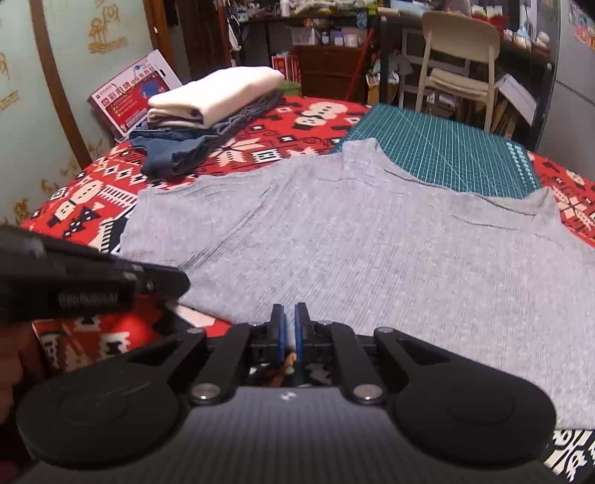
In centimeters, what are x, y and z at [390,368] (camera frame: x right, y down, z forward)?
(3.0, 3.6, 6.9)

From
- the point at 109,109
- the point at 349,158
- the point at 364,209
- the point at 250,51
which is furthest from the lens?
the point at 250,51

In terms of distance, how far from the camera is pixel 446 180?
0.889 ft

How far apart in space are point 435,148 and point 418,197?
0.491 ft

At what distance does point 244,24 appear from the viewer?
5.528ft

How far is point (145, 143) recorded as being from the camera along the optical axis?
37.2 centimetres

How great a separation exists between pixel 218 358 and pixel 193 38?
9.892 ft

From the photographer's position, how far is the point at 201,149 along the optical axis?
33.1cm

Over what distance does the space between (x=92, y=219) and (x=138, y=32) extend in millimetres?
1689

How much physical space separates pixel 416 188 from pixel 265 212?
0.148m

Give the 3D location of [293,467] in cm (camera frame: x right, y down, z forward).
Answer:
(0.1, 3.7, 3.5)

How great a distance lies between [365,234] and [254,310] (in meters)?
0.105

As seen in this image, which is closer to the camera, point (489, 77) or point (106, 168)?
point (106, 168)

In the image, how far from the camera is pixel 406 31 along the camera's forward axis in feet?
4.065

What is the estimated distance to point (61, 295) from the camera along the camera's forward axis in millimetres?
81

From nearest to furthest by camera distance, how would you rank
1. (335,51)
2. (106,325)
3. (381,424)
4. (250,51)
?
1. (381,424)
2. (106,325)
3. (335,51)
4. (250,51)

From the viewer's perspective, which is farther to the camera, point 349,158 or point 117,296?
point 349,158

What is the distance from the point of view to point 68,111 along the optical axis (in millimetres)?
1008

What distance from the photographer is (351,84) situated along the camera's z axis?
1.437 metres

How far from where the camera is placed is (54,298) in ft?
0.257

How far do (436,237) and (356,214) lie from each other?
0.072m

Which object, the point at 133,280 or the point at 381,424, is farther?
the point at 133,280

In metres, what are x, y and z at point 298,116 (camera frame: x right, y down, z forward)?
(0.019, -0.209, 0.424)
